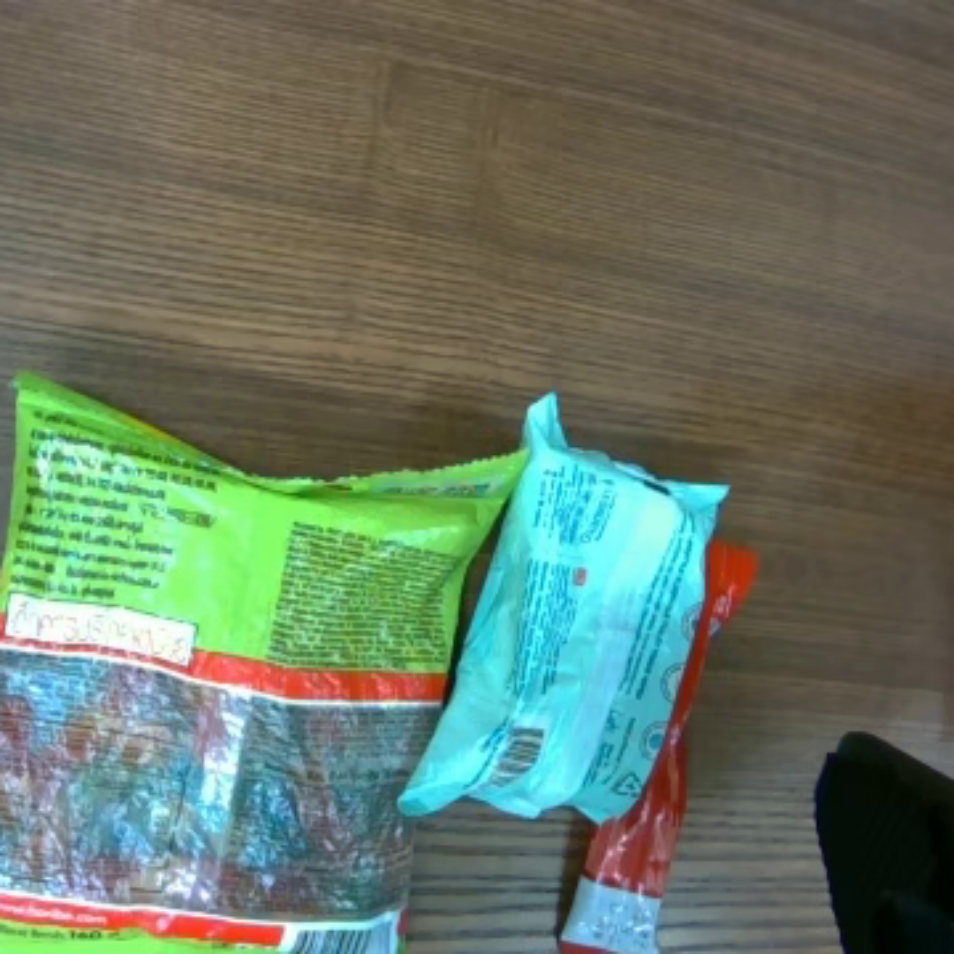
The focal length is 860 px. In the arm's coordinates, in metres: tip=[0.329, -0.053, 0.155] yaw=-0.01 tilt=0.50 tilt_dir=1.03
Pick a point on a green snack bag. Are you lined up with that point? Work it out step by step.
Green snack bag: at (223, 624)
Going straight down, the gripper lands at: (253, 587)
Error right in the picture ≈ -0.008 m
Error up in the picture ≈ -0.010 m
Picture right, in the arm's axes = (cos(yaw), sin(yaw)) = (cos(-0.01), sin(-0.01)) = (1.000, -0.010)
Picture up, in the arm's axes = (-sin(yaw), cos(yaw)) = (0.010, 1.000)
Move = error right × picture right + error up × picture up = -0.008 × (1.000, -0.010) + (-0.010) × (0.010, 1.000) = (-0.008, -0.010) m
New position = tip + move = (0.329, -0.053) + (-0.008, -0.010) = (0.321, -0.063) m
Distance to move = √((-0.008)² + (-0.010)²) = 0.013 m
Lined up (within 0.02 m)? 0.013 < 0.02, so yes
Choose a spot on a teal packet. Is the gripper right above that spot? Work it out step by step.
Teal packet: at (547, 740)
Going straight down, the gripper lands at: (253, 587)
Error right in the picture ≈ 0.083 m
Error up in the picture ≈ -0.046 m
Picture right, in the arm's axes = (cos(yaw), sin(yaw)) = (cos(-0.01), sin(-0.01)) = (1.000, -0.010)
Picture up, in the arm's axes = (-sin(yaw), cos(yaw)) = (0.010, 1.000)
Move = error right × picture right + error up × picture up = 0.083 × (1.000, -0.010) + (-0.046) × (0.010, 1.000) = (0.083, -0.047) m
New position = tip + move = (0.329, -0.053) + (0.083, -0.047) = (0.412, -0.100) m
Distance to move = √(0.083² + (-0.047)²) = 0.095 m
Lined up (within 0.02 m)? 0.095 ≥ 0.02, so no
